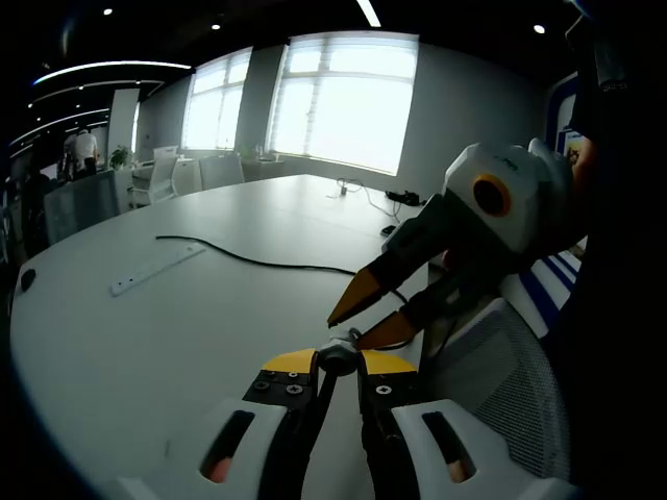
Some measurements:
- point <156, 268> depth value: 40.6 centimeters.
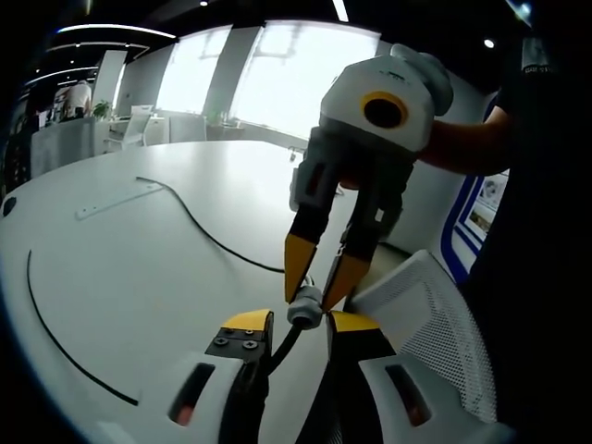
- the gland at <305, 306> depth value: 11.8 centimeters.
